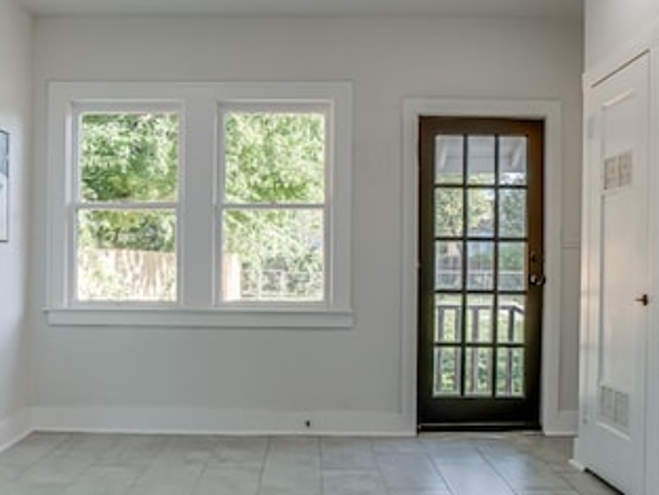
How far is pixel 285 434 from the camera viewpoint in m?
4.30

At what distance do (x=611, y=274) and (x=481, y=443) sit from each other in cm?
141

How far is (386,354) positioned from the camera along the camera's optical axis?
4.37 m

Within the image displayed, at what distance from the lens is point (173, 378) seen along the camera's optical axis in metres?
4.33

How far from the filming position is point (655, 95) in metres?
2.96

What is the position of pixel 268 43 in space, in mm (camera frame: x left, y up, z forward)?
(409, 1347, 4377)

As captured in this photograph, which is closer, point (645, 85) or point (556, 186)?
point (645, 85)

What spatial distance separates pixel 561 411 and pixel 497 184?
1.55m

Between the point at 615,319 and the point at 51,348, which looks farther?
the point at 51,348

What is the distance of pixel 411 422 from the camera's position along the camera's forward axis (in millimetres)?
4332

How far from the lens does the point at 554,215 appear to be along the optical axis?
4.41 meters

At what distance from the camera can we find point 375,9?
4.25m

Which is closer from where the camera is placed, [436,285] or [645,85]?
[645,85]

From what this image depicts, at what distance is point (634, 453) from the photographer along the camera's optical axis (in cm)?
311

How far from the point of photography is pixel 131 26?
436 centimetres

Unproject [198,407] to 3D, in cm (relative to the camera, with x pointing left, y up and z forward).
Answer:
(86, -105, 432)

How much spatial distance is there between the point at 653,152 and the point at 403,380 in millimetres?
2118

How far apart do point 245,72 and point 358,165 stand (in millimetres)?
968

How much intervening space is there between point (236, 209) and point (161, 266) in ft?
2.08

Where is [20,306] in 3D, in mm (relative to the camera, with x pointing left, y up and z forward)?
(1994, -380, 4199)

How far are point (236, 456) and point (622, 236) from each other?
7.82 ft
